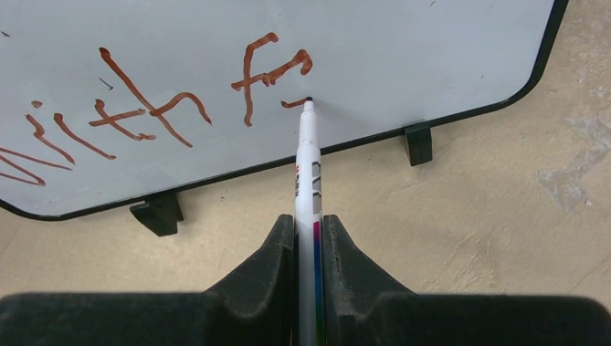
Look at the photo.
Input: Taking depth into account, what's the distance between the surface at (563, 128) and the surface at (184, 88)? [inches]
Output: About 8.6 inches.
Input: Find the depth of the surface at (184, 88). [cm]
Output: Somewhere near 17.7 centimetres.
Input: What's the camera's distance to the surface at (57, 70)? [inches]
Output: Around 6.3 inches.
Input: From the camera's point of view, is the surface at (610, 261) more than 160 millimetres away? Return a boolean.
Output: True
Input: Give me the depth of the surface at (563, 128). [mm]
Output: 236 millimetres, roughly.
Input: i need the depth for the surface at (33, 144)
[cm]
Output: Depth: 19.0 centimetres.
